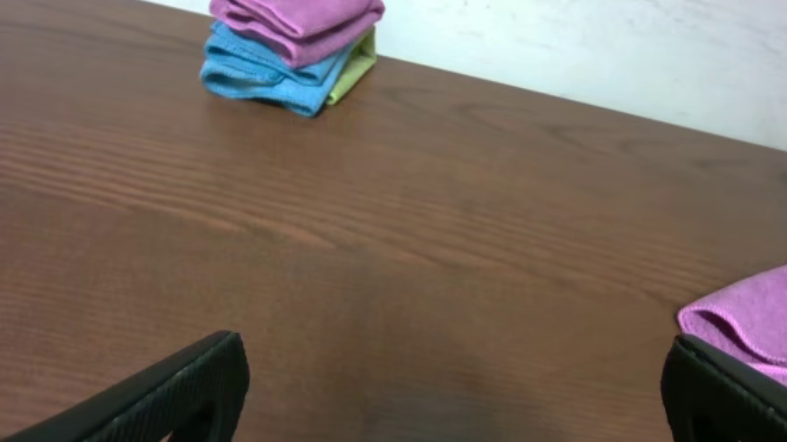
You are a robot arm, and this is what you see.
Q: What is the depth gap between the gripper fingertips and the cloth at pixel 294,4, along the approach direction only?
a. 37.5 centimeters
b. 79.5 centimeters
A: a.
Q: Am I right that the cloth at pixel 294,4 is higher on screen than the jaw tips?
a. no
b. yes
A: b.
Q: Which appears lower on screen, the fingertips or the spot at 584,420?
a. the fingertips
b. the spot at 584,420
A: b.
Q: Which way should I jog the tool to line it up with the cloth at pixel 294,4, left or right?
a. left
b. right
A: a.
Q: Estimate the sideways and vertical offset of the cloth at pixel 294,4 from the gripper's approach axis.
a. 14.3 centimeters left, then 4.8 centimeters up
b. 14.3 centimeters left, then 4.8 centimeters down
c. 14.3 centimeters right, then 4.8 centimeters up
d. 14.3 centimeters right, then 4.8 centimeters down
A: a.
